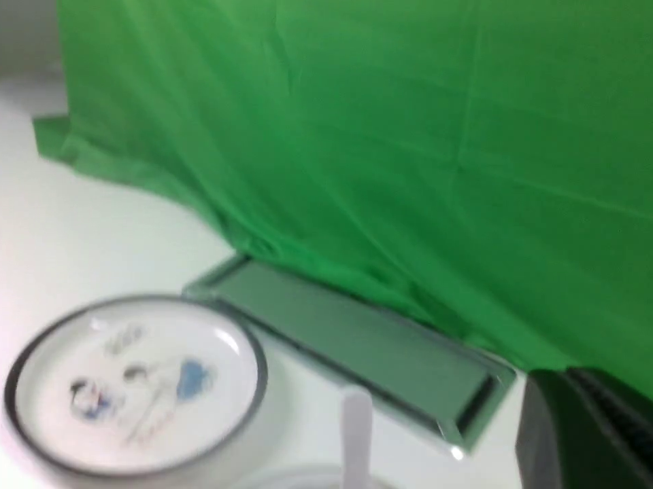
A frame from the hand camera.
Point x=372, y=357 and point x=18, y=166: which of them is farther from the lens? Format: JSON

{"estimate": "point x=18, y=166"}

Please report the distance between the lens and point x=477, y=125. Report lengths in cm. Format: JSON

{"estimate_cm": 47.6}

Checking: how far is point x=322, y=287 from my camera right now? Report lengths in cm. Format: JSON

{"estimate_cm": 60.0}

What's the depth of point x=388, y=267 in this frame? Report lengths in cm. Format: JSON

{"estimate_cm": 58.2}

